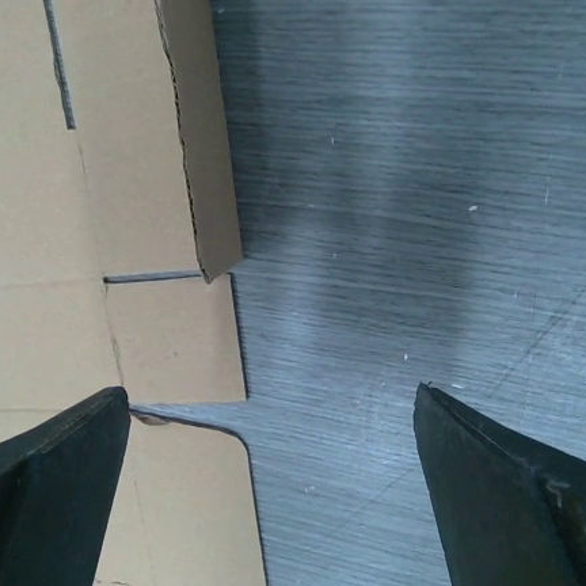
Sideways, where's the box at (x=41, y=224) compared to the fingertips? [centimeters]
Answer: Left: 9.8 centimeters.
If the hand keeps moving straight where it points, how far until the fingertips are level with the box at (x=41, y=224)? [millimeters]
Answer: About 101 millimeters.
